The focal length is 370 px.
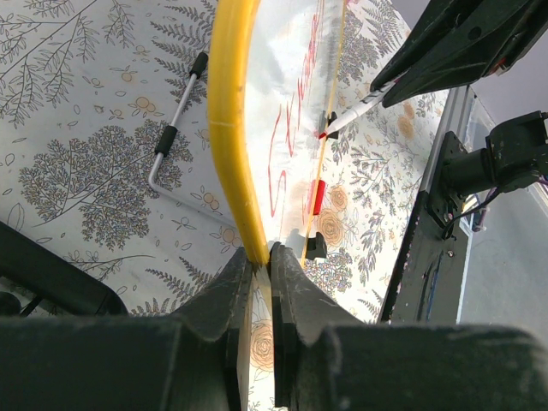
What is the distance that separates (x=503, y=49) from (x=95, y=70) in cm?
30.4

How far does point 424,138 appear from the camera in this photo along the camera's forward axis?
1.949 feet

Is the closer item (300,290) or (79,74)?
(300,290)

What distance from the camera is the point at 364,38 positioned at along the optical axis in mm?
564

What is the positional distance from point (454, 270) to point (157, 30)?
1.595 ft

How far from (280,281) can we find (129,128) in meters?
0.240

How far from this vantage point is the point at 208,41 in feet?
1.207

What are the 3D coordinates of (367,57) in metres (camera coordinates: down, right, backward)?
(-0.222, 0.141, -0.555)

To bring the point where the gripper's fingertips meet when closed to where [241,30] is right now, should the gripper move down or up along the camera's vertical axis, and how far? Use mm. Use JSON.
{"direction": "up", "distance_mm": 54}

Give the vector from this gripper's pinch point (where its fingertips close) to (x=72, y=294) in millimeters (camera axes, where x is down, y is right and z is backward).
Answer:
(32, -116, -65)

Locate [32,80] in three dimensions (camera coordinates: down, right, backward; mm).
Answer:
(-89, -171, -257)

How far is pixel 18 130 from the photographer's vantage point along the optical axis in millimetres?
243

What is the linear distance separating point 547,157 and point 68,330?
56.7 cm

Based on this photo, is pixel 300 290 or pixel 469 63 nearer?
pixel 300 290

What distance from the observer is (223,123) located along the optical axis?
75 mm

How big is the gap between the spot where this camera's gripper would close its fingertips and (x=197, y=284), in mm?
154

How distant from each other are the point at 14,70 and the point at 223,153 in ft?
0.839

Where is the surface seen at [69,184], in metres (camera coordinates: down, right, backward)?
(-0.015, -0.142, -0.253)

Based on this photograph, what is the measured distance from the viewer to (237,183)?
8.6cm

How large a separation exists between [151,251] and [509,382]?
10.55 inches

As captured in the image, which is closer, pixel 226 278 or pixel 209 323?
pixel 209 323

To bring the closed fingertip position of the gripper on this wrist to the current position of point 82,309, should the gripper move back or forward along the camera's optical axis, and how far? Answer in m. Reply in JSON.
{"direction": "forward", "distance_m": 0.064}

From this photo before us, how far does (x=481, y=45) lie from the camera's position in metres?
0.261

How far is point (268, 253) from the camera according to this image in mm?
123

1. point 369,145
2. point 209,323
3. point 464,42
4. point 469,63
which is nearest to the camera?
point 209,323

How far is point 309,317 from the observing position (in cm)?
7.6

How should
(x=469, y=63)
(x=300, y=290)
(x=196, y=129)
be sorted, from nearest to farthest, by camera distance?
1. (x=300, y=290)
2. (x=469, y=63)
3. (x=196, y=129)
